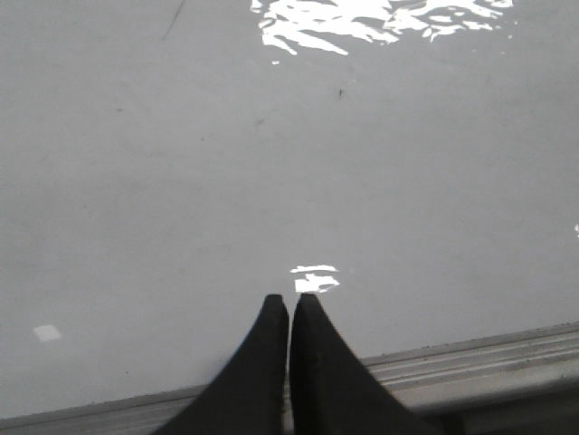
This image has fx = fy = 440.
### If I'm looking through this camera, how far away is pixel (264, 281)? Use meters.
0.145 m

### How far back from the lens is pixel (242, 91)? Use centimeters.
15.2 cm

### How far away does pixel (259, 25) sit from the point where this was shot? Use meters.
0.156 m

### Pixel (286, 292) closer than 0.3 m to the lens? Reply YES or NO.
YES

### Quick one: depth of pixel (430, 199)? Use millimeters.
152 mm

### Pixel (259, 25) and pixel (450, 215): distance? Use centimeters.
9.2 cm

